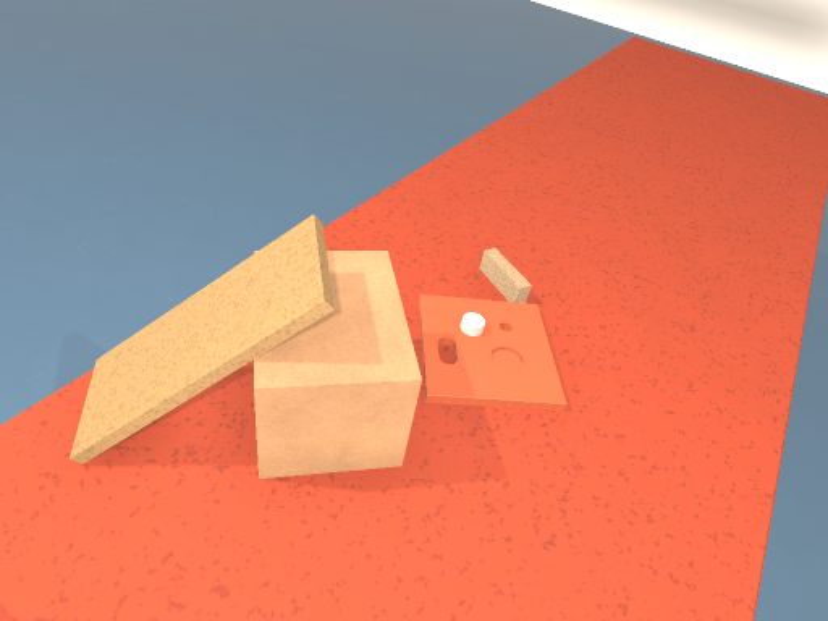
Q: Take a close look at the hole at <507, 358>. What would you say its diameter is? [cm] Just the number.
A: 3.0
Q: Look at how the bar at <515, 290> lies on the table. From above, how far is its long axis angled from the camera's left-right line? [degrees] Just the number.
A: 62
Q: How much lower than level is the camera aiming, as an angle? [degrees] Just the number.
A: 41
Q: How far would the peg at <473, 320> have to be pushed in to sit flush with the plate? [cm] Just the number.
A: 1.0
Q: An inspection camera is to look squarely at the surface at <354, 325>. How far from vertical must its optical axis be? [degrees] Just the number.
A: 0
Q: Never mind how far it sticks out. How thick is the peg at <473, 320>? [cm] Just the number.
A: 2.2
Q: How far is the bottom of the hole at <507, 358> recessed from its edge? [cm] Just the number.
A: 0.4
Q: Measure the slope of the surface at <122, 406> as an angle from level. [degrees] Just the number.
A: 40
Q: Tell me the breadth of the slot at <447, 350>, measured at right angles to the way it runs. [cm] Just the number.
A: 1.7
